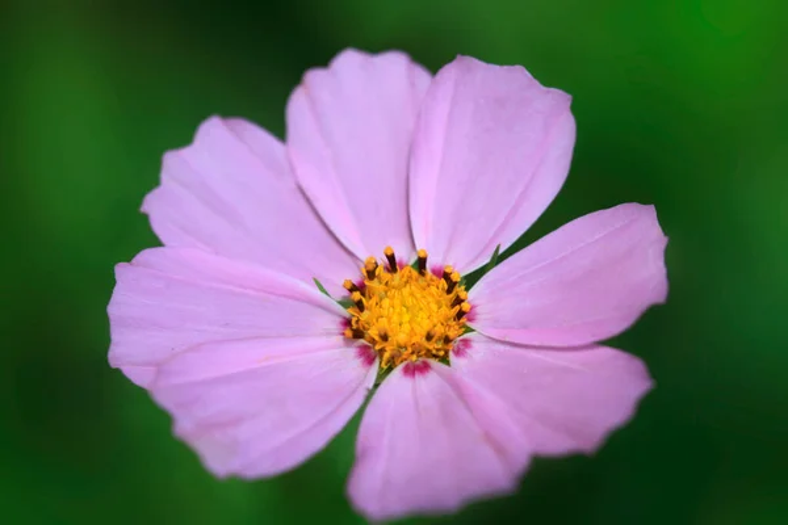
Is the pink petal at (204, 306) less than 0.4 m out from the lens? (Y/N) Y.
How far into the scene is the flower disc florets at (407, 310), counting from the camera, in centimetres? 18.3 cm.
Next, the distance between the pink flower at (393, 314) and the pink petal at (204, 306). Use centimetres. 2.4 cm.
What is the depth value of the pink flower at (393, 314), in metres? 0.181 m.
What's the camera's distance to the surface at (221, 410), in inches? 6.4 in.
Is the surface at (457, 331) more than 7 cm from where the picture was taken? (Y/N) Y.
